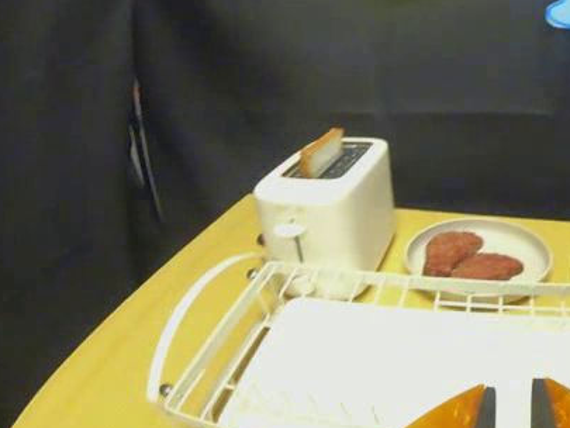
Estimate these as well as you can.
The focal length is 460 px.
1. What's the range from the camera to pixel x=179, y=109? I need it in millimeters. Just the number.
978
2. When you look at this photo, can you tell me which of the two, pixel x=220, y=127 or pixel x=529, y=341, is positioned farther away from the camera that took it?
pixel x=220, y=127
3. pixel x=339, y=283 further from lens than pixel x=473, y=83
no
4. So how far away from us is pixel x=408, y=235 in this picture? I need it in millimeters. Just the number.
689
